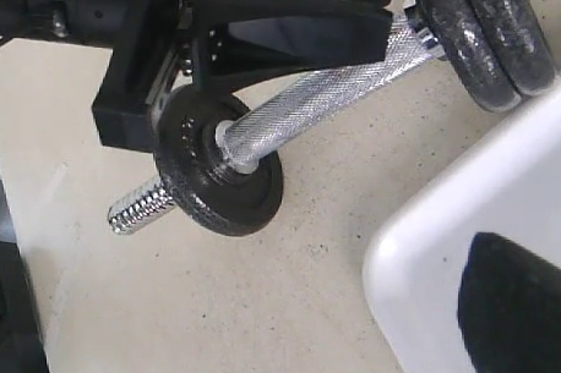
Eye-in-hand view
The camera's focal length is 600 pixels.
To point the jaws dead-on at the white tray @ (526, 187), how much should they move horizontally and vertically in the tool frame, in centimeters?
right by 13.4; down by 4.3
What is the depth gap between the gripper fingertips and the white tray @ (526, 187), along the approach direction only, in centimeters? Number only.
12.8
